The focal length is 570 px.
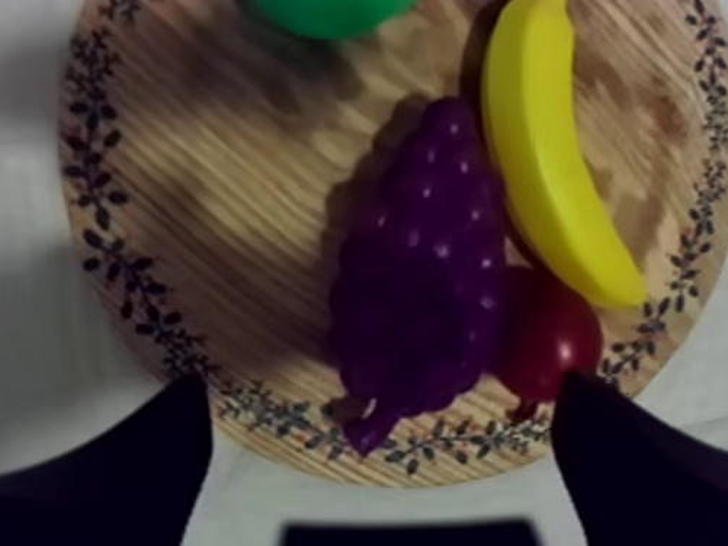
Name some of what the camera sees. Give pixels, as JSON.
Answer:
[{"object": "pear", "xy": [326, 12]}]

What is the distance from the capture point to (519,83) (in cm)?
19.7

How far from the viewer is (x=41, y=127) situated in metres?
0.204

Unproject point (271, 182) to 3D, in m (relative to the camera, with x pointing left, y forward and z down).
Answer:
(0.038, 0.224, -0.037)

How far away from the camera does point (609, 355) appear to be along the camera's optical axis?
0.258 metres

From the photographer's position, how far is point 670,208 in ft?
0.821

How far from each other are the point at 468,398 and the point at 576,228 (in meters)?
0.093

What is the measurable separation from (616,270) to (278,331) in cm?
14.5

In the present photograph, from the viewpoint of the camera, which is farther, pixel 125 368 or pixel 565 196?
pixel 125 368

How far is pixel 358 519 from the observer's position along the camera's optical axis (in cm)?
26.6

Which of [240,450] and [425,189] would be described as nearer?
[425,189]

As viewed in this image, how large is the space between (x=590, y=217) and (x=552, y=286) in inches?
1.32

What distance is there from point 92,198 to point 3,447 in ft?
0.460

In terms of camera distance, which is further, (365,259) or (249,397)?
(249,397)

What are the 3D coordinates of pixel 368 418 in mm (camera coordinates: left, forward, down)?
(-2, 215, 57)

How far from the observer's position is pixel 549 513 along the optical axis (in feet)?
0.938

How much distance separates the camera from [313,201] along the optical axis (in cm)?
22.8

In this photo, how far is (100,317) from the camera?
8.90 inches
